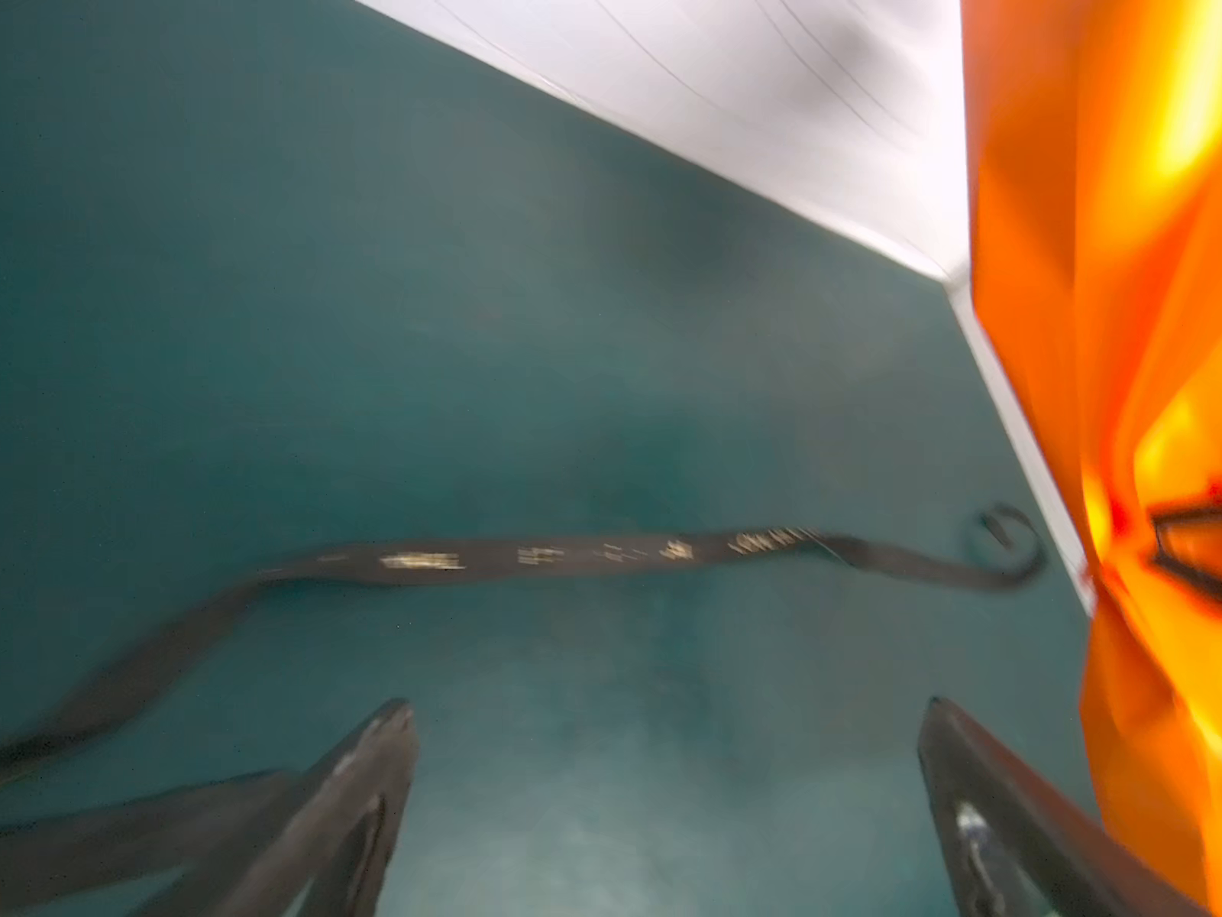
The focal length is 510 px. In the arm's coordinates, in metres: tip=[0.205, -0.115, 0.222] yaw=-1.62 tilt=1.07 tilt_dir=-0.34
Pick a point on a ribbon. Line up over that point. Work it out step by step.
Ribbon: at (574, 556)
Where the gripper would land: (456, 760)
Gap right in the picture: about 0.052 m
Gap up in the picture: about 0.107 m
Picture right, in the arm's axes = (cos(yaw), sin(yaw)) = (cos(-1.62), sin(-1.62)) = (-0.049, -0.999)
Picture up, in the arm's axes = (-sin(yaw), cos(yaw)) = (0.999, -0.049)
Move = gap right * picture right + gap up * picture up = 0.052 * (-0.049, -0.999) + 0.107 * (0.999, -0.049) = (0.104, -0.057) m
New position = tip + move = (0.205, -0.115) + (0.104, -0.057) = (0.309, -0.172) m
Distance to move = sqrt(0.104^2 + (-0.057)^2) = 0.119 m
Lined up already (within 0.02 m)? 0.119 >= 0.02, so no
